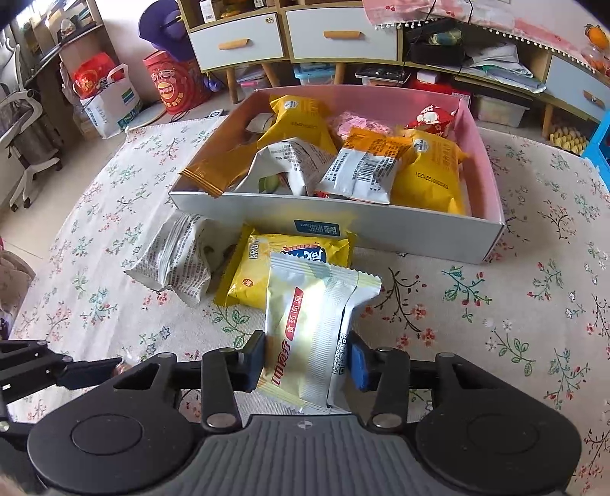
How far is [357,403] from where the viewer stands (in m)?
0.140

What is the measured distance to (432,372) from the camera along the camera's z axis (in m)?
0.079

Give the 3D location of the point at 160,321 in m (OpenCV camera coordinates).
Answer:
(-0.115, 0.040, 0.200)

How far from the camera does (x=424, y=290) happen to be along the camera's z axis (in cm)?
18.0

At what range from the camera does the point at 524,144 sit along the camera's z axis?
0.258 m

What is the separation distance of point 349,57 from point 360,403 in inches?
39.91

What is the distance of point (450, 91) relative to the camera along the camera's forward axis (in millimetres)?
752

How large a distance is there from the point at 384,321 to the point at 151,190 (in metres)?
0.292

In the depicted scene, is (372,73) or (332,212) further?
(372,73)

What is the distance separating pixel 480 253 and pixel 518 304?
5.0 cm

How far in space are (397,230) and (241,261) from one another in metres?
0.107

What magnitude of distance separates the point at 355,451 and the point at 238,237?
7.36 inches

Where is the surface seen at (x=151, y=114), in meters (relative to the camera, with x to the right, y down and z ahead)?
(-0.844, -0.846, 1.203)

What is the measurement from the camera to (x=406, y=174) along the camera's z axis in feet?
0.579

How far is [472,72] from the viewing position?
2.106ft

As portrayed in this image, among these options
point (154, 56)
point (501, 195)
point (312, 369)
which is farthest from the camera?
point (154, 56)

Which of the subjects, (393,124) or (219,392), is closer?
(219,392)

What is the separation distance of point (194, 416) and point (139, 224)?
209 millimetres

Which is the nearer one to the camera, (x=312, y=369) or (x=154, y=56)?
(x=312, y=369)

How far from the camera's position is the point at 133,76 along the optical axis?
111.9 centimetres

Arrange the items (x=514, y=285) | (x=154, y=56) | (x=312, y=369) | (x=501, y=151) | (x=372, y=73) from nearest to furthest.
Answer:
1. (x=312, y=369)
2. (x=514, y=285)
3. (x=501, y=151)
4. (x=372, y=73)
5. (x=154, y=56)

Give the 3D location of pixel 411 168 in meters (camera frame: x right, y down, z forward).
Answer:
(0.072, -0.069, 0.176)

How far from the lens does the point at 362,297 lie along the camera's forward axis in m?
0.119
